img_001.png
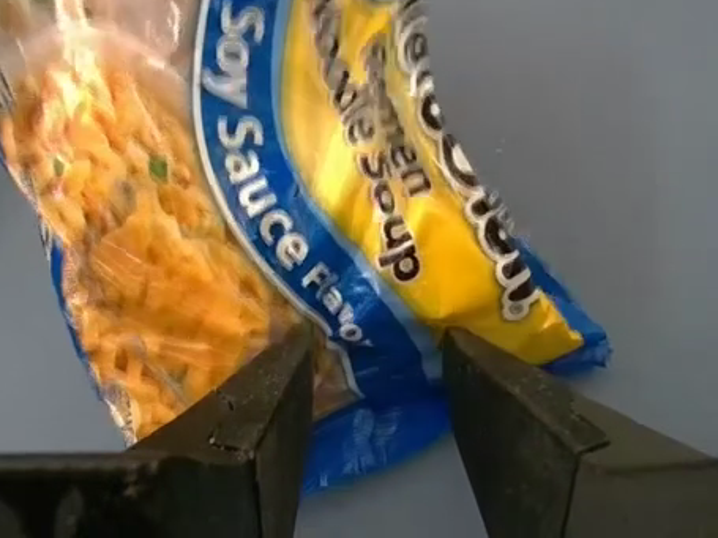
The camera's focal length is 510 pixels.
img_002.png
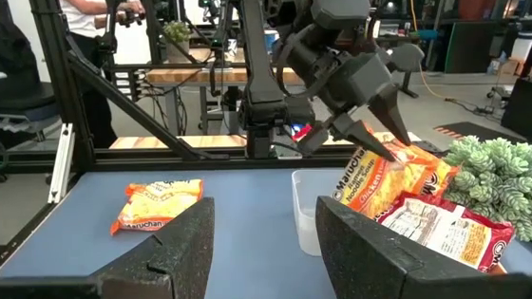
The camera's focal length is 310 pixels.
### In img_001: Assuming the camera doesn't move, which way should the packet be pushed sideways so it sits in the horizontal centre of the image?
right

